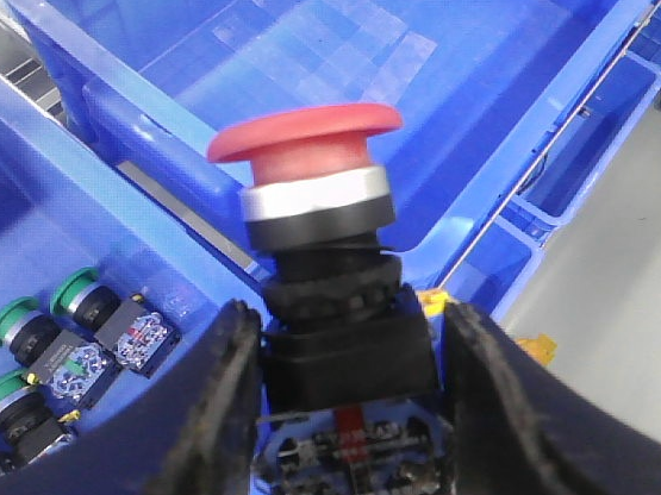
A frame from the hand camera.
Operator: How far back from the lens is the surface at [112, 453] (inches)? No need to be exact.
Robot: 3 inches.
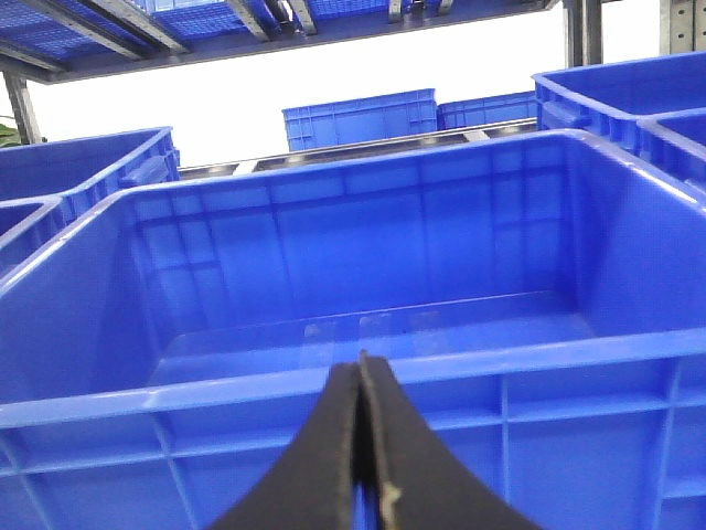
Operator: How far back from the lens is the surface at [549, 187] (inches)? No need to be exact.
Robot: 20 inches.
